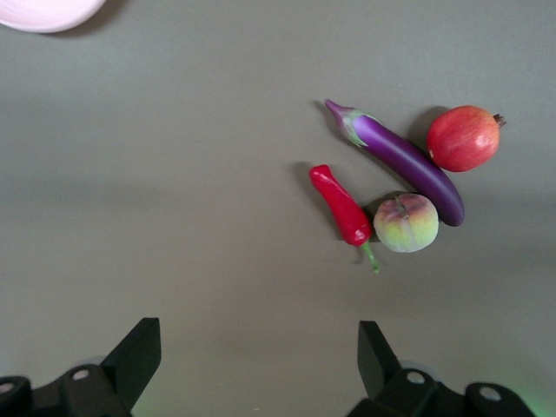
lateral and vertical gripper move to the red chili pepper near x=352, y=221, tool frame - right: 102 millimetres and up: 27 millimetres
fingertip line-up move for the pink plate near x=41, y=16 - left: 247 millimetres and up: 253 millimetres
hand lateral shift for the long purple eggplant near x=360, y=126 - right: 104 millimetres
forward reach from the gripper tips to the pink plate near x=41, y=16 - 217 millimetres
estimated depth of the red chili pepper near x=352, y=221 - 436 millimetres
